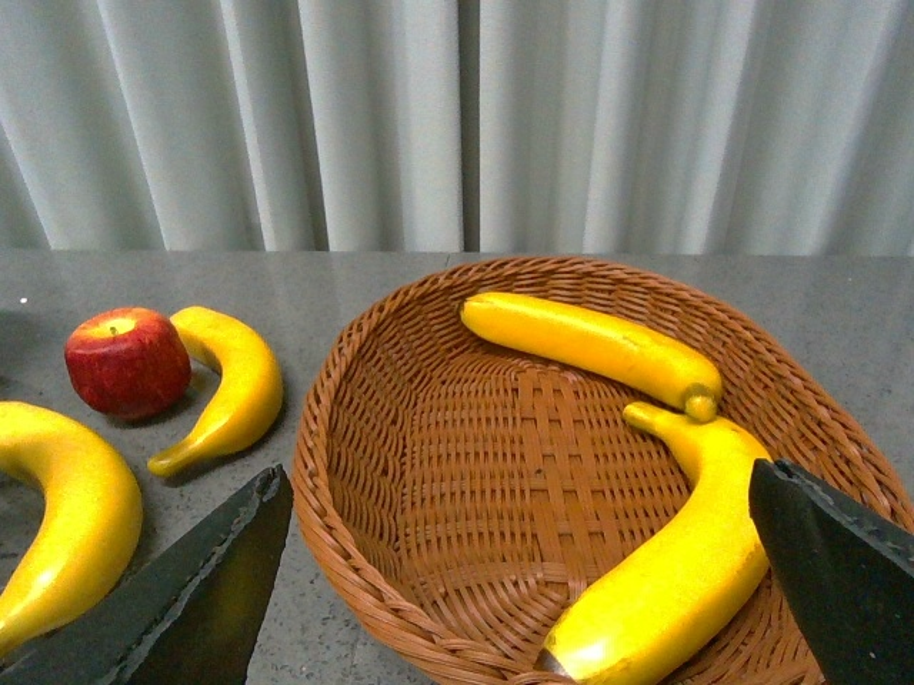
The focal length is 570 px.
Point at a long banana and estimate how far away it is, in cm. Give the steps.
Pixel: (630, 353)
Opposite edges: (585, 368), (606, 315)
Size in pixels = √((606 - 585)² + (368 - 315)²) = 57 px
Physical size ≈ 3.8 cm
Distance from the camera = focal length · physical size / size in pixels = 570 · 3.8 / 57 = 38.0 cm
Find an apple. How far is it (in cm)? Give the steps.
Pixel: (124, 356)
Opposite edges: (101, 312), (152, 414)
Size in pixels = √((152 - 101)² + (414 - 312)²) = 114 px
Physical size ≈ 7.4 cm
Distance from the camera = focal length · physical size / size in pixels = 570 · 7.4 / 114 = 37.0 cm
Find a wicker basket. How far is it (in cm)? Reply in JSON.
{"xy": [474, 478], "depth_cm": 31.3}
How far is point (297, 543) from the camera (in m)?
0.29
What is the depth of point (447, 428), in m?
0.35
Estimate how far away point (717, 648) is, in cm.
21.6
